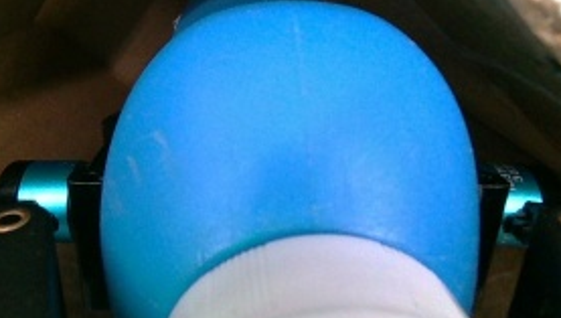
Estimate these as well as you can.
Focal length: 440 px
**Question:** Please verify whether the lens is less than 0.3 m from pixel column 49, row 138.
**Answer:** yes

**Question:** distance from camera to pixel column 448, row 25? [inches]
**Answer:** approx. 2.6 in

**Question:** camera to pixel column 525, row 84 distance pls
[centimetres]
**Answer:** approx. 7.5 cm

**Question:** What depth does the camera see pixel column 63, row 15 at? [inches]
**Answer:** approx. 7.4 in

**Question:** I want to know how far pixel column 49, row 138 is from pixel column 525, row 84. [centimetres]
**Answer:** approx. 12.1 cm

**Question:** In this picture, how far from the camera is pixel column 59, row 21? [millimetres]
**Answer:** approx. 187 mm

